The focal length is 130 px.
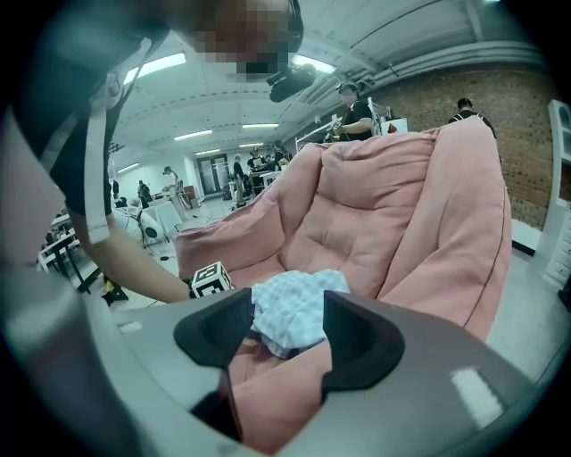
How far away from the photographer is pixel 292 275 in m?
0.341

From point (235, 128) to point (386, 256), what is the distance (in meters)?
5.101

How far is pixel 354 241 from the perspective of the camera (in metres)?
0.347

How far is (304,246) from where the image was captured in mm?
463

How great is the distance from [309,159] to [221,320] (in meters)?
0.571

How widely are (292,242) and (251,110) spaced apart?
425.5cm

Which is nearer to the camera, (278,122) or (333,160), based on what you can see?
(333,160)

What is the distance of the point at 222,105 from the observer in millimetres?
2471

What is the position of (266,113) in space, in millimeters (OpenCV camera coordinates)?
(-714, -3332, 3347)

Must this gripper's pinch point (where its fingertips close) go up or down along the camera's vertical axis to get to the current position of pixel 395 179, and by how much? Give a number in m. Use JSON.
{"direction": "up", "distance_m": 0.162}

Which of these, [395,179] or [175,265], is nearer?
[395,179]

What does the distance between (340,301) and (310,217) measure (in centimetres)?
42.3

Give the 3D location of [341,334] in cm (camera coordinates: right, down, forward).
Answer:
(3.7, 8.0, 7.8)

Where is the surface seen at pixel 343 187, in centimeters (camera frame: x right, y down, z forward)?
(17.4, -11.7, 40.7)

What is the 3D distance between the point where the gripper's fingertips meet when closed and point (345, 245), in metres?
0.312

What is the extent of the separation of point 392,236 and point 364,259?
8.5 centimetres

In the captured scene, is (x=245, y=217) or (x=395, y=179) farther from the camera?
(x=245, y=217)

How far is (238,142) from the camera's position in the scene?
4.199 meters

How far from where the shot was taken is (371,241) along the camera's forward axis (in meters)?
0.302

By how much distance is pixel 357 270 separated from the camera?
30.4 centimetres

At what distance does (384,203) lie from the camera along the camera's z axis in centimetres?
30.2

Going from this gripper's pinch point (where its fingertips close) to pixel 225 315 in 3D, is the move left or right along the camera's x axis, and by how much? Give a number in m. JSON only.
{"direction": "left", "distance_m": 0.035}

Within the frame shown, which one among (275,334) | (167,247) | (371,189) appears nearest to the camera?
(275,334)

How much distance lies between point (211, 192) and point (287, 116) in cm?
379.4

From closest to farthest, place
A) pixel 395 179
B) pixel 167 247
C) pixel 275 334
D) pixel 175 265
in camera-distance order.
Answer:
1. pixel 275 334
2. pixel 395 179
3. pixel 175 265
4. pixel 167 247

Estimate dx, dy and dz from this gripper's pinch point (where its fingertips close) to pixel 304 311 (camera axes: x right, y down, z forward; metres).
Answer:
(0.032, 0.098, 0.099)

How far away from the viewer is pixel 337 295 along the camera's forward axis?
0.293 ft
